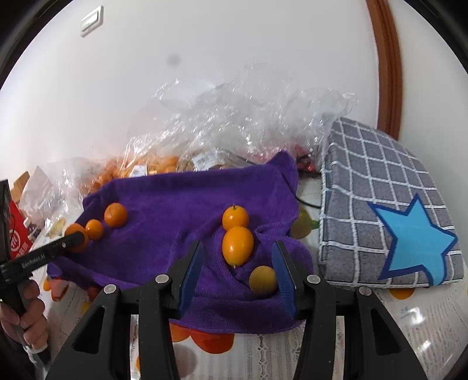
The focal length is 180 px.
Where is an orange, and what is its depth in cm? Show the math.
Position in the image: (237, 240)
Opposite edges: (237, 226), (237, 265)
Size in the image = 265 - 226 = 39 px
True size ≈ 4.0 cm
Distance from the camera = focal length * true size / size in the image = 180 * 4.0 / 39 = 18.5 cm
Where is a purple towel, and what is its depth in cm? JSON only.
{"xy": [174, 209], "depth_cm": 26.5}
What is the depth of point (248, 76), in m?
0.210
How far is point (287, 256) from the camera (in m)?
0.095
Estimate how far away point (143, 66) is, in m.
0.308
